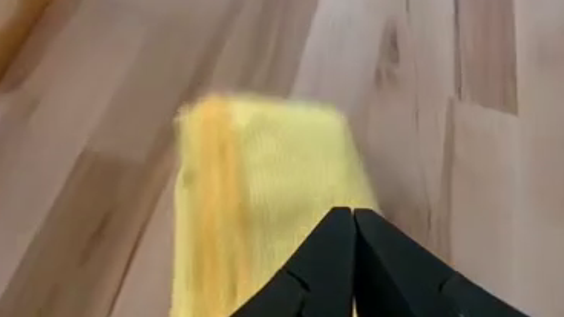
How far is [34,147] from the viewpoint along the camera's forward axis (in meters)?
0.245

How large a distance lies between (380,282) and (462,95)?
0.239 metres

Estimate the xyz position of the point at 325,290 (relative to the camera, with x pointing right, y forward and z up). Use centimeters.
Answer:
(0.6, 6.7, -1.8)

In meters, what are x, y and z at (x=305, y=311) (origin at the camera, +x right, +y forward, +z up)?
(0.003, 0.062, -0.019)

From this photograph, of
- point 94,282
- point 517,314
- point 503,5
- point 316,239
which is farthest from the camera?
point 503,5

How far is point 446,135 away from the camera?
0.274 metres

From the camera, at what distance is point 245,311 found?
0.063 meters

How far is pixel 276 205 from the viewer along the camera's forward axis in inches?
9.00

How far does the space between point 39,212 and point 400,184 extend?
0.563ft

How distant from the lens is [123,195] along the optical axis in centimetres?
23.6

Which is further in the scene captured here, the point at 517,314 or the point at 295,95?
the point at 295,95

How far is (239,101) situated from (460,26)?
16.4 cm

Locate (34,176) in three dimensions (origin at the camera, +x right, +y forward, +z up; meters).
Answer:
(-0.114, 0.237, -0.008)

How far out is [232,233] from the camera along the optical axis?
8.75 inches

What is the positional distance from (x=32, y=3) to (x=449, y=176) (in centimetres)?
24.6

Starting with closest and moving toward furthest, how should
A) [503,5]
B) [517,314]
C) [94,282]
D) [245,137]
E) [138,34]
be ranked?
[517,314], [94,282], [245,137], [138,34], [503,5]

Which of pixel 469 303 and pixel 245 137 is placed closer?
pixel 469 303

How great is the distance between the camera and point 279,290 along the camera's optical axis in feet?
0.222

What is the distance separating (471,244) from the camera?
240 millimetres

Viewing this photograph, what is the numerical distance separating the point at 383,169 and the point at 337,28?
102 mm

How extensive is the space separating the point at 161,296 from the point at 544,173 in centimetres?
20.9

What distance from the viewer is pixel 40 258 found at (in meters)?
0.218
